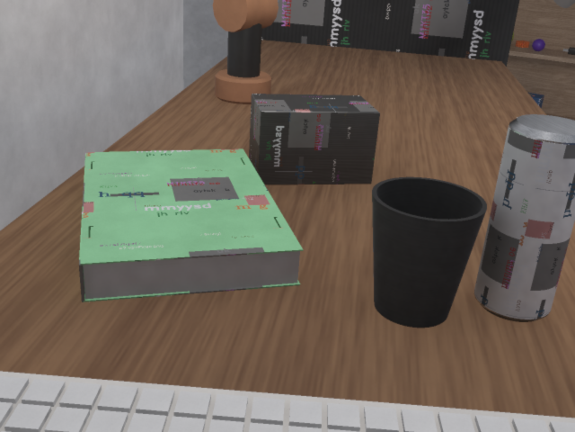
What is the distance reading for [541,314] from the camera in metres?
0.445

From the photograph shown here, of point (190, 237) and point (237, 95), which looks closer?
point (190, 237)

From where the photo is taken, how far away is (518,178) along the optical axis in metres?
0.413

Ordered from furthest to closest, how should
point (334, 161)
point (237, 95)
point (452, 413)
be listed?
point (237, 95)
point (334, 161)
point (452, 413)

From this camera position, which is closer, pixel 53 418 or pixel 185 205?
pixel 53 418

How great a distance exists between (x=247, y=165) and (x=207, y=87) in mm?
428

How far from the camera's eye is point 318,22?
1411 millimetres

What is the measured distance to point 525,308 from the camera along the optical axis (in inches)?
17.32

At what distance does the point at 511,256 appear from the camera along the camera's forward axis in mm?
430

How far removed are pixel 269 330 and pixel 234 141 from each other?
1.281ft

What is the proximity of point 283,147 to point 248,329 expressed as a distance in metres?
0.260

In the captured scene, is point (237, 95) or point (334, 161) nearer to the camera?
point (334, 161)

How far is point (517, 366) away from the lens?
402 mm

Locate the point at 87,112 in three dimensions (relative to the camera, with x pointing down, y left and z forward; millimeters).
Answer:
(-162, 315, 1029)

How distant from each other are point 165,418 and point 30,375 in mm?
82

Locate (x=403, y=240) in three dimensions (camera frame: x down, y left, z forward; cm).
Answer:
(1.5, -7.2, 40.5)

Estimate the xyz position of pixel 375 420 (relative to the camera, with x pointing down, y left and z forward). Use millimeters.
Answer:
(102, -44, 325)

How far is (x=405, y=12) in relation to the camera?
137.7cm

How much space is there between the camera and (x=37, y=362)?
14.84 inches

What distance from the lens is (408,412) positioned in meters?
0.332

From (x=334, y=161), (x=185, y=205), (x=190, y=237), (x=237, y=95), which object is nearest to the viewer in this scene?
(x=190, y=237)

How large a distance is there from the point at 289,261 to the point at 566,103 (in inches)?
80.19

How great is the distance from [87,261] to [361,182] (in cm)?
32.4
